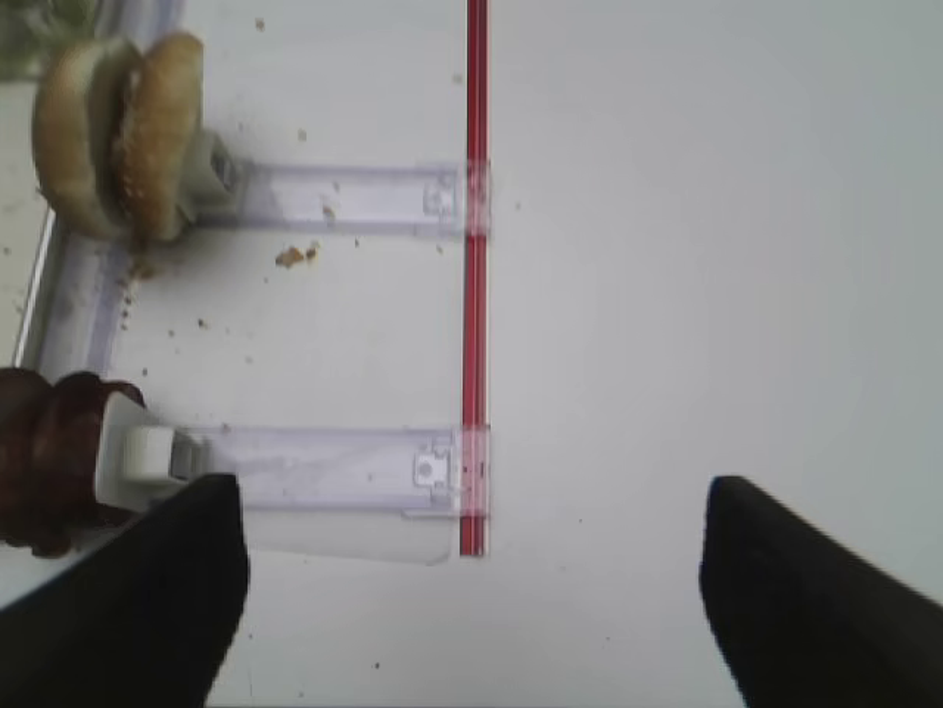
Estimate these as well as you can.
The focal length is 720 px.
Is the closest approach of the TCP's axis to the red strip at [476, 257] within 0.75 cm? No
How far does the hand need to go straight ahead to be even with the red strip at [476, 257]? 0.230 m
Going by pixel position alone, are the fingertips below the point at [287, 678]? No
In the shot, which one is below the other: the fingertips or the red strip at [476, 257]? The fingertips
